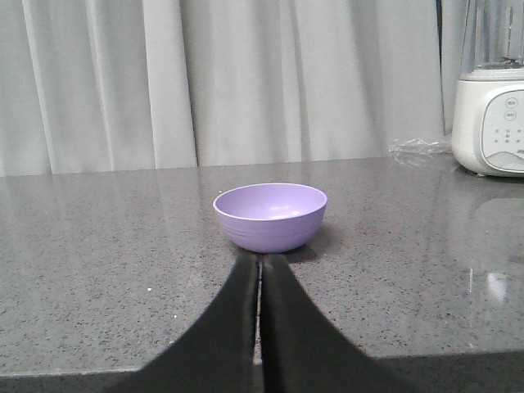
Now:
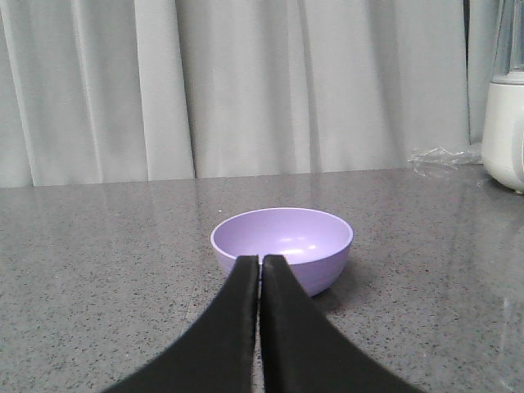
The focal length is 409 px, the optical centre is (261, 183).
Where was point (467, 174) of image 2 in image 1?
[441, 162]
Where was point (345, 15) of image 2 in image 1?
[331, 20]
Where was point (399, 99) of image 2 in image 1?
[380, 95]
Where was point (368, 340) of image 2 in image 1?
[335, 277]
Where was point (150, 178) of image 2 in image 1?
[157, 166]
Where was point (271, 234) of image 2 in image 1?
[262, 204]
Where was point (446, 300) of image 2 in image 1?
[401, 251]
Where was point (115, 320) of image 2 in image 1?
[136, 267]
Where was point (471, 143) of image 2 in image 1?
[445, 134]
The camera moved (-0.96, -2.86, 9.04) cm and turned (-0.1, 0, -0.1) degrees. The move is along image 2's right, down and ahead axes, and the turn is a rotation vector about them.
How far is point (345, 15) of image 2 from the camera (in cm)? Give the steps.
Match in image 1: (331, 20)
Lens distortion: small
With the camera's turn undone = (331, 20) rotated by (0.1, 0, 0.1) degrees = (331, 19)
Parallax in x = 331 − 345 = -14 px
Pixels from centre = 331 − 261 = 70 px
Depth = (focal length × move right − pixels from centre × move ahead) / parallax = (409 × (-0.96) − 70 × 9.04) / (-14) = (-392.64 − 632.8) / (-14) = -1025.44 / (-14) = 73.2 cm
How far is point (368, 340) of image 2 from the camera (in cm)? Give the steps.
Match in image 1: (335, 277)
Lens distortion: small
With the camera's turn undone = (335, 277) rotated by (0.1, 0, 0.1) degrees = (335, 276)
Parallax in y = 276 − 340 = -64 px
Pixels from centre = 276 − 183 = 93 px
Depth = (focal length × move down − pixels from centre × move ahead) / parallax = (409 × (-2.86) − 93 × 9.04) / (-64) = (-1169.74 − 840.72) / (-64) = -2010.46 / (-64) = 31.4 cm
